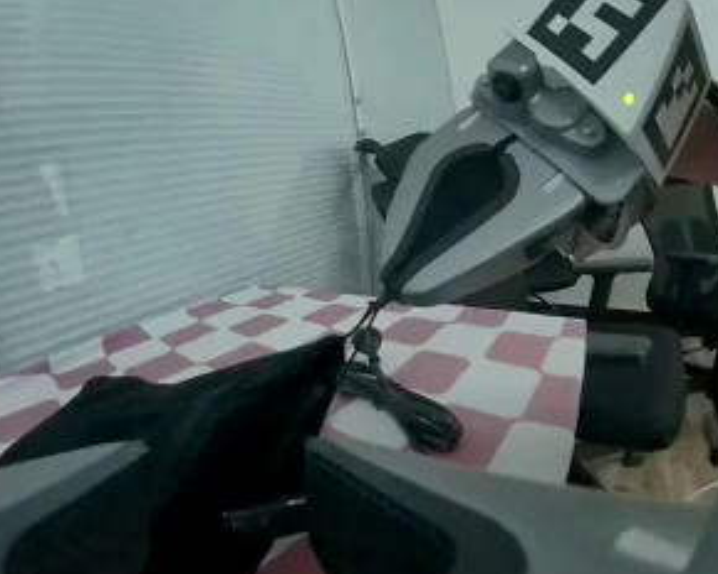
<question>Can you tell how far the point at (110, 374) is from the camera? In mm, please. A rough figure will do.</question>
<answer>411</answer>
<question>Compared to the point at (511, 179), how much farther from the lens is the point at (419, 374)? In mm, please. A rough figure will do.</question>
<answer>217</answer>
<question>closest to cam between the point at (43, 389) and the point at (459, 90)?</question>
<answer>point at (43, 389)</answer>
<question>Please tell me the depth of the point at (75, 129) as seen from the camera. In mm, please. A rough figure will do.</question>
<answer>439</answer>
<question>what depth is the point at (186, 332) at
In mm, please. A rough figure will do.</question>
<answer>541</answer>
<question>How far do you reckon the point at (511, 179) is from the point at (419, 374)? In mm, please. A rough figure will do.</question>
<answer>261</answer>
<question>How far is the point at (43, 389) away from the point at (186, 332)? In mm, please. A rough figure will do.</question>
<answer>234</answer>
